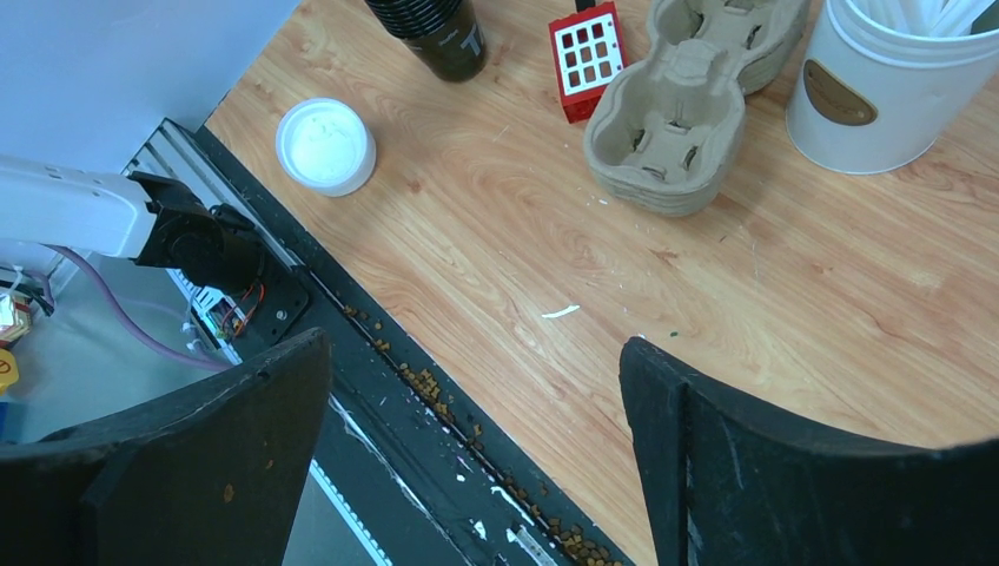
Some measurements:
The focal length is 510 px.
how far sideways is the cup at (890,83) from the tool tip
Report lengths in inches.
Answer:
right: 9.2
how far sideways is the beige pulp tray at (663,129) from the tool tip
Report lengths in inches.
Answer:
right: 5.6
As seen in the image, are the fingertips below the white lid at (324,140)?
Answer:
yes
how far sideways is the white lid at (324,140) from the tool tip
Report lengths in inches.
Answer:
left: 6.8
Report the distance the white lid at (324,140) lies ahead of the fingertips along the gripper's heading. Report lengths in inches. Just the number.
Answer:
14.4
